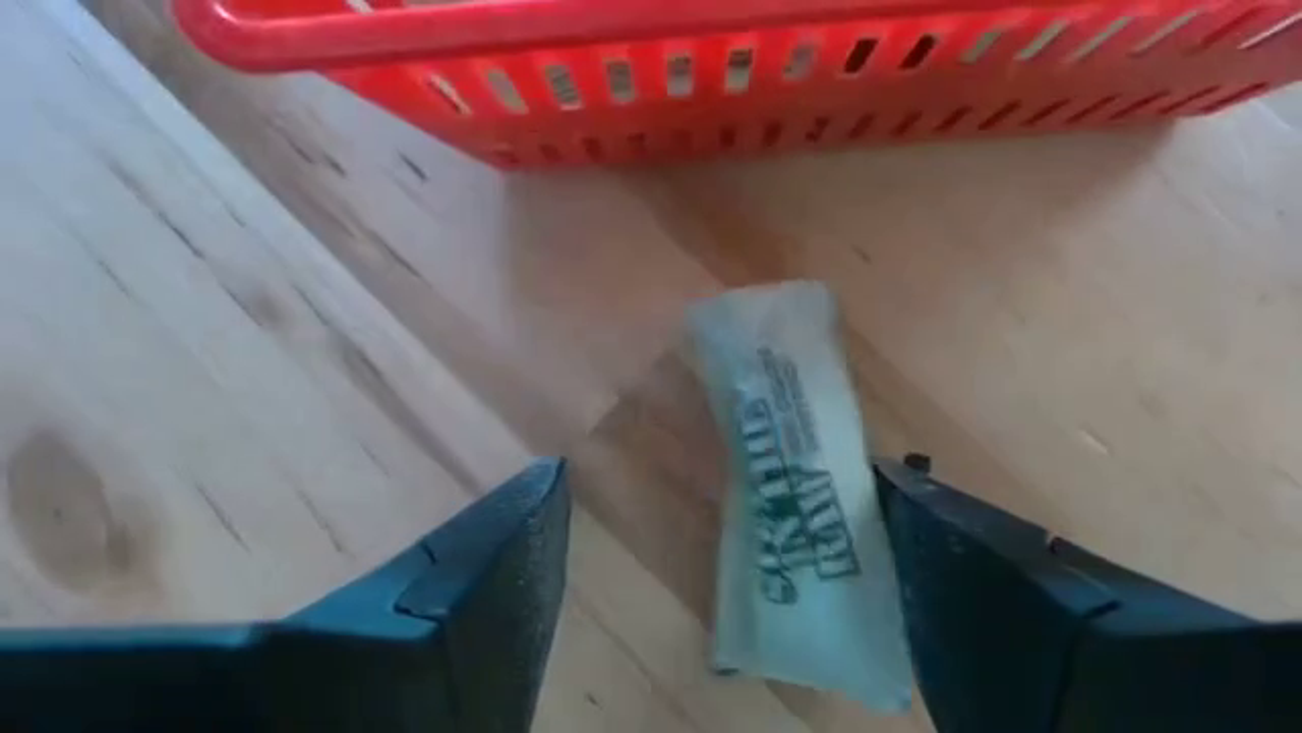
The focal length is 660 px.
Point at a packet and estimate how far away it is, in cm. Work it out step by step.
Location: (806, 599)
Edges: (785, 284), (814, 686)
Span in pixels = √((814 − 785)² + (686 − 284)²) = 403 px
Actual span ≈ 6.1 cm
Depth = focal length × actual span / span in pixels = 660 × 6.1 / 403 = 10.0 cm
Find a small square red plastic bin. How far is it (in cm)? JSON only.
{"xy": [554, 82], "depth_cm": 7.5}
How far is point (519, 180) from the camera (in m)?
0.119
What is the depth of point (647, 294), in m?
0.116
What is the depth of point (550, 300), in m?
0.117
